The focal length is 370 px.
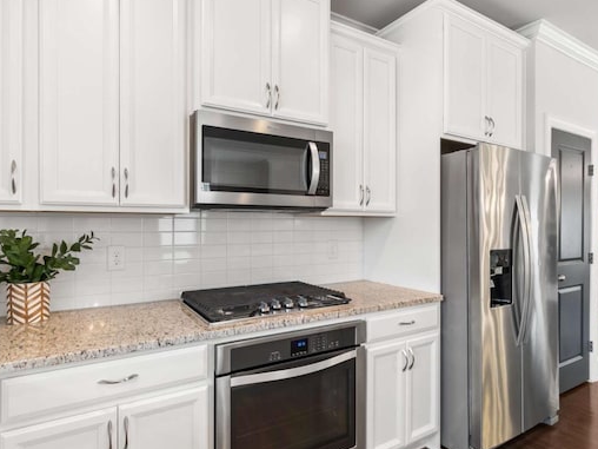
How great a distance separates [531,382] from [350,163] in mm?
1736

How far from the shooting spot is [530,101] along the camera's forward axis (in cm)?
289

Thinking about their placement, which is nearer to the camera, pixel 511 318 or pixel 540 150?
pixel 511 318

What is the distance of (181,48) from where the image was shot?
167 cm

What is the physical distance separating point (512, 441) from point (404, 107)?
222cm

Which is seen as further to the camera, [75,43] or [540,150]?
[540,150]

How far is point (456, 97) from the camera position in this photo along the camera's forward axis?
2.32 metres

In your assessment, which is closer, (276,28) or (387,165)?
(276,28)

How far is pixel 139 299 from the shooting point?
186cm

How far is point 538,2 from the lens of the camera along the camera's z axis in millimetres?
2615

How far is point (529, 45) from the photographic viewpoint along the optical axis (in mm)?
2860

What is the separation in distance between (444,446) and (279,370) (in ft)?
4.50

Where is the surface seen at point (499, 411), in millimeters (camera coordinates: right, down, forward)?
(1126, 1059, 2170)

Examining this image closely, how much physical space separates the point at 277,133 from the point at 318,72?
19.1 inches

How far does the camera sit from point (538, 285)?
241 centimetres

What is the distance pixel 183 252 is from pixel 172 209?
42cm

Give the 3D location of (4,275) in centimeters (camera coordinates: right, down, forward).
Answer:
(-121, 21, 141)

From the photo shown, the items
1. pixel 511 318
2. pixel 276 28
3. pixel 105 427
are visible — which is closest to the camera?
pixel 105 427

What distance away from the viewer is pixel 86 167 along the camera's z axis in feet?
4.79

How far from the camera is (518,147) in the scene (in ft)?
9.06

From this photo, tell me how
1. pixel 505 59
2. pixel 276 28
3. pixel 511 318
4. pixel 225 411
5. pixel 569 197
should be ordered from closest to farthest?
pixel 225 411 < pixel 276 28 < pixel 511 318 < pixel 505 59 < pixel 569 197

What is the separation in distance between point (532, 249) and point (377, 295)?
3.27ft

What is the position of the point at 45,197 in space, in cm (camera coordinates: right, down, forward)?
(-100, -11, 138)
